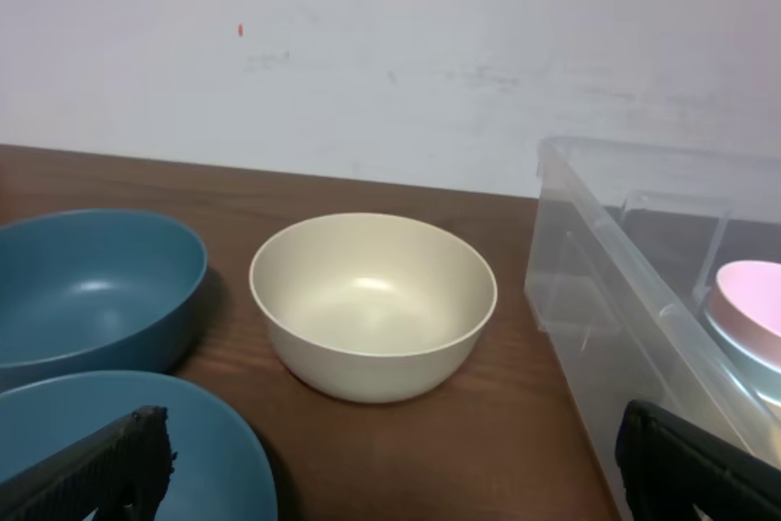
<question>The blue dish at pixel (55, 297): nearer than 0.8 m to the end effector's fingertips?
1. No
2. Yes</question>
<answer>2. Yes</answer>
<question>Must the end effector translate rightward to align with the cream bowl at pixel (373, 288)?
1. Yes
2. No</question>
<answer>2. No</answer>
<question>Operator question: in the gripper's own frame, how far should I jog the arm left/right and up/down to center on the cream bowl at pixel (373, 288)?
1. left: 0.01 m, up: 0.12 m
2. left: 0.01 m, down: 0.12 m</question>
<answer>2. left: 0.01 m, down: 0.12 m</answer>
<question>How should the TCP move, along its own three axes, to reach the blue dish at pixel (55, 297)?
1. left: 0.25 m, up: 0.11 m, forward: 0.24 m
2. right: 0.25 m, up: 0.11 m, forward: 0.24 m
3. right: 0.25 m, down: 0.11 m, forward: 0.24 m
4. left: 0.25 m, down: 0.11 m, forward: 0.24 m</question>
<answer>4. left: 0.25 m, down: 0.11 m, forward: 0.24 m</answer>
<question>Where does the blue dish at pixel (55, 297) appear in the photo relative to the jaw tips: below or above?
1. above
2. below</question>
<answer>1. above</answer>
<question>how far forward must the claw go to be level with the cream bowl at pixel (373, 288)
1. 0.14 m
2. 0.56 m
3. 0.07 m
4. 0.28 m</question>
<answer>4. 0.28 m</answer>
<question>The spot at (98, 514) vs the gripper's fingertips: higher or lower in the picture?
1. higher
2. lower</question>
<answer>2. lower</answer>
